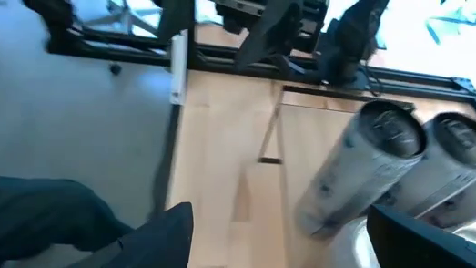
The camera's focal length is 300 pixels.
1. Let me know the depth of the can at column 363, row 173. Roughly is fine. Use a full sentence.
The camera is separated from the can at column 363, row 173 by 22 centimeters.
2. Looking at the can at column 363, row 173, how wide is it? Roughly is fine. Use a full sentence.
The breadth of the can at column 363, row 173 is about 5 centimeters.
